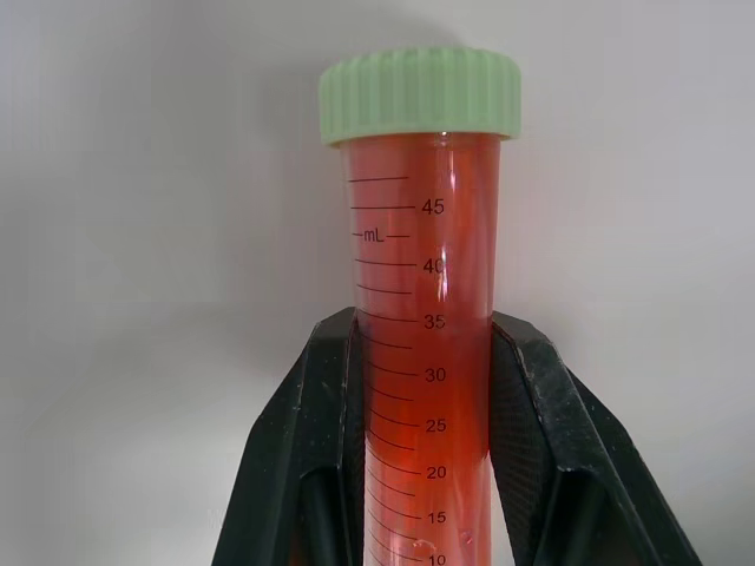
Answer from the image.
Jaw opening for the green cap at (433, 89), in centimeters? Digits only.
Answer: 1.2
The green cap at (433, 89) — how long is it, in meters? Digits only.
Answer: 0.032
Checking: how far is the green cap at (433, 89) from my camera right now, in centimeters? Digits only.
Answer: 6.9
